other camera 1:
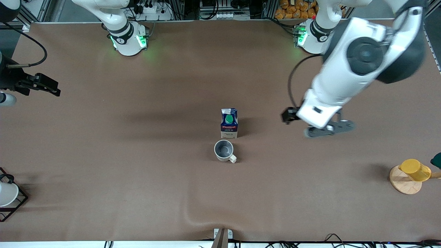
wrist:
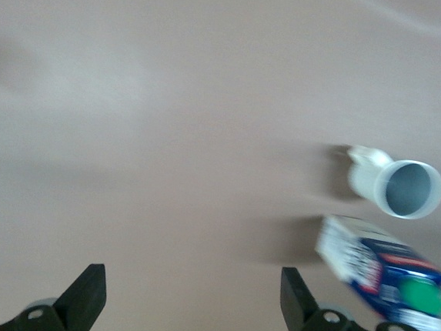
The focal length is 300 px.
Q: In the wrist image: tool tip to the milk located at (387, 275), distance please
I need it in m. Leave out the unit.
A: 0.279
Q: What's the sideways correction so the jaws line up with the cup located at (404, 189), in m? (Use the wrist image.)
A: 0.317 right
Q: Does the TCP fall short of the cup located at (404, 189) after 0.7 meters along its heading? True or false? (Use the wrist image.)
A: False
